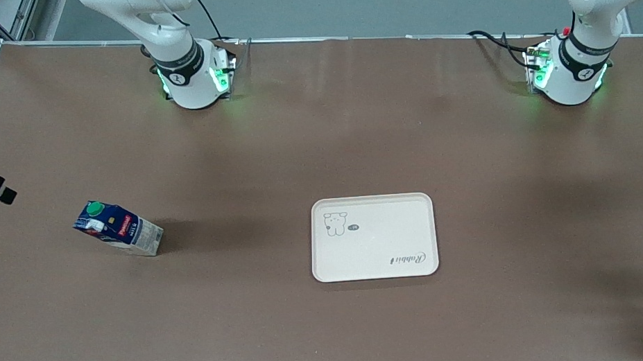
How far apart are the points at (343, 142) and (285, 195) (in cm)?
21.3
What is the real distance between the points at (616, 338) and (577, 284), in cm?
14.5
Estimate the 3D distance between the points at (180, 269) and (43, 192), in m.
0.45
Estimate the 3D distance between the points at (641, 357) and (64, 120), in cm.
160.4
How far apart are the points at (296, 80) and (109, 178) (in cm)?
57.2
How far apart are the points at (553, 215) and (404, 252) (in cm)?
38.6
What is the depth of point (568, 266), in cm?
110.0
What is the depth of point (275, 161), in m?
1.22
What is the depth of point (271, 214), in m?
1.17
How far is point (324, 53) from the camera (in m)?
1.33
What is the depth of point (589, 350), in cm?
102.8
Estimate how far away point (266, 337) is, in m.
1.06
